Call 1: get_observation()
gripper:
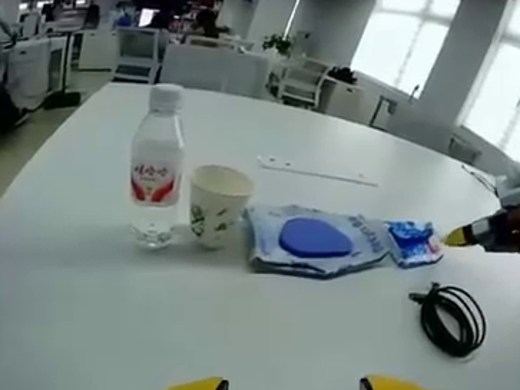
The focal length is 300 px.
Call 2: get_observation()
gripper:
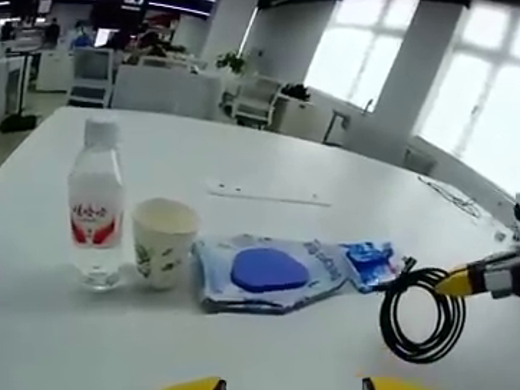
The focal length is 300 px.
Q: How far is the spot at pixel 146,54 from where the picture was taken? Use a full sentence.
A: The spot at pixel 146,54 is at a depth of 2375 mm.
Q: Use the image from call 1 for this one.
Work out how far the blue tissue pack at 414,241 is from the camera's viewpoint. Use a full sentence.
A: Seen from the camera, the blue tissue pack at 414,241 lies at a depth of 458 mm.
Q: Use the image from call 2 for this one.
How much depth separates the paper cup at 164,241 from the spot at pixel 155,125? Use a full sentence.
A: The range offset of the spot at pixel 155,125 beyond the paper cup at 164,241 is 597 mm.
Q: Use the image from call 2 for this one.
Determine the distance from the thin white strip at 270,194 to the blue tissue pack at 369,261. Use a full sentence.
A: A straight line from the thin white strip at 270,194 to the blue tissue pack at 369,261 would be 263 mm long.
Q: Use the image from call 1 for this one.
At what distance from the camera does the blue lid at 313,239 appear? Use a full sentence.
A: The estimated depth of the blue lid at 313,239 from the camera is 397 mm.
